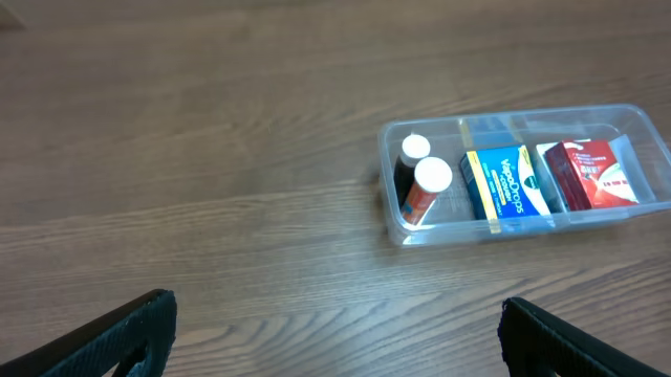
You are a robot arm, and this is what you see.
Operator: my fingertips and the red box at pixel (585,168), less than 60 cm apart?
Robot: Yes.
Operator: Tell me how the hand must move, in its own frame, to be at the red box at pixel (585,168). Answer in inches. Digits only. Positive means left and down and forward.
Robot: [-11.2, 3.0, 11.4]
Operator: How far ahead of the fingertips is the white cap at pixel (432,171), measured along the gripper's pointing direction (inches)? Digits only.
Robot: 8.8
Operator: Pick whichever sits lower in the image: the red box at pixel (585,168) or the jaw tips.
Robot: The jaw tips.
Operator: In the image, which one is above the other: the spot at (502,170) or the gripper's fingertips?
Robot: The spot at (502,170).
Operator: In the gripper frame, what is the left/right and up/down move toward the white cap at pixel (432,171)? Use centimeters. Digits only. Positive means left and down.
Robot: [-8.9, 5.3]
